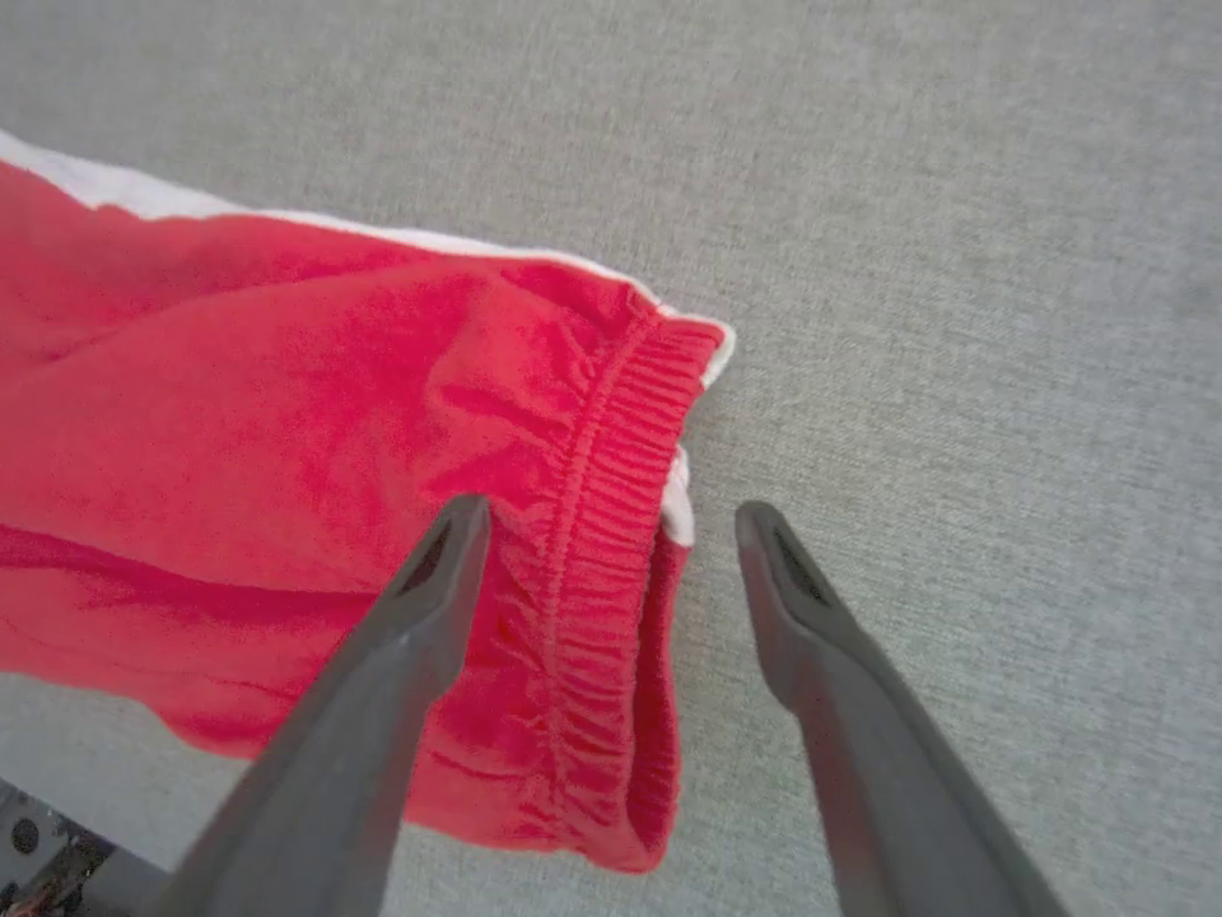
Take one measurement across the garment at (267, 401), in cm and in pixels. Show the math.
Actual size ≈ 13.1 cm
Endpoints: (179, 736), (316, 217)
Apparent size = √((316 - 179)² + (736 - 217)²) = 537 px
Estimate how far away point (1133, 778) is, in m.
0.12
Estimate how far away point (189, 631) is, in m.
0.15
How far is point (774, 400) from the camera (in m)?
0.14
